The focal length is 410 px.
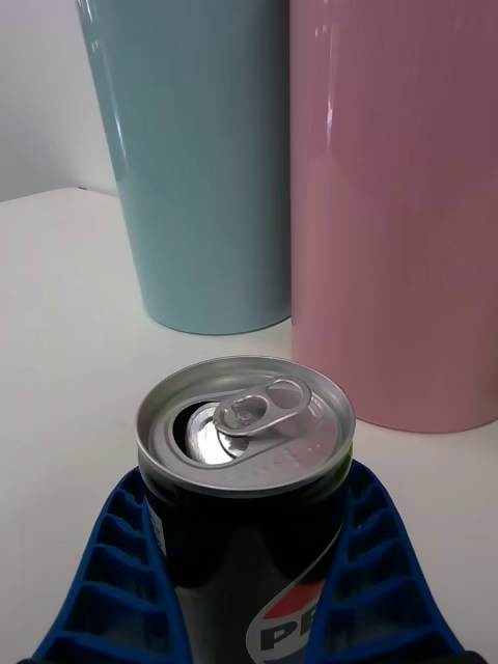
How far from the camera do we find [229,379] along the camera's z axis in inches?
5.09

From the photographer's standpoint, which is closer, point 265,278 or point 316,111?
point 316,111

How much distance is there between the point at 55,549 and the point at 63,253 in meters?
0.38

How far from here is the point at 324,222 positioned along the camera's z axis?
0.19 meters

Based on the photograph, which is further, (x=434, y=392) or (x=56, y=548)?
(x=434, y=392)

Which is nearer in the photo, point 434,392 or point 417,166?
point 417,166

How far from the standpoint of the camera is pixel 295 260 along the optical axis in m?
0.23

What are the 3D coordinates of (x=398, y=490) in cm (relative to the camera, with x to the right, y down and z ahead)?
(7.4, 7.5, 19.6)

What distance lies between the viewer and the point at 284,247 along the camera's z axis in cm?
29.2

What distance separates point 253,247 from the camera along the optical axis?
0.917ft

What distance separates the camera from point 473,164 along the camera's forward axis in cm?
14.9

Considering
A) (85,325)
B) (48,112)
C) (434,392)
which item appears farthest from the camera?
(48,112)

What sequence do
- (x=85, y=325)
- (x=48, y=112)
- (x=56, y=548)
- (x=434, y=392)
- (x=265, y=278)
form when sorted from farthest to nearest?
(x=48, y=112)
(x=85, y=325)
(x=265, y=278)
(x=434, y=392)
(x=56, y=548)

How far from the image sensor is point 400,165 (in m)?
0.16

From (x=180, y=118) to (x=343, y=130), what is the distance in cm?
10.9

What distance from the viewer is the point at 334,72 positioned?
15.8cm

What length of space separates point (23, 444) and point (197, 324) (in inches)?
5.57

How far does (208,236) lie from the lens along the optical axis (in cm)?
27.1

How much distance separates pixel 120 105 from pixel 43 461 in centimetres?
20.9

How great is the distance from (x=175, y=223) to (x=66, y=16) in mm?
534

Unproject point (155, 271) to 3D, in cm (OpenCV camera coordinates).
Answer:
(-6.6, -4.7, 30.1)

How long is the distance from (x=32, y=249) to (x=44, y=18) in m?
0.40

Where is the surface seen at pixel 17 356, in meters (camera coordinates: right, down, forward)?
(-0.172, 0.016, 0.305)
